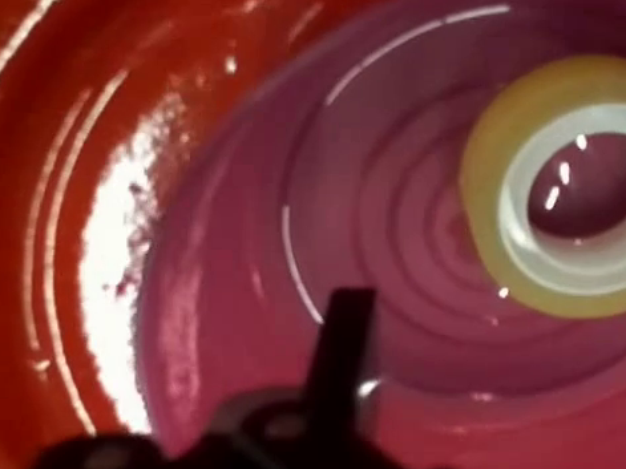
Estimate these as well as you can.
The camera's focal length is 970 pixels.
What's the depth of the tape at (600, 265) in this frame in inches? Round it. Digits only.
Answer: 7
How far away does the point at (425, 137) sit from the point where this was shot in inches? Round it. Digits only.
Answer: 7
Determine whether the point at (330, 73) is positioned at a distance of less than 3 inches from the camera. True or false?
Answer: false
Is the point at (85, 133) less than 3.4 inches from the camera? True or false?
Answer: false
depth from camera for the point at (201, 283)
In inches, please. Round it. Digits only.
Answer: 7
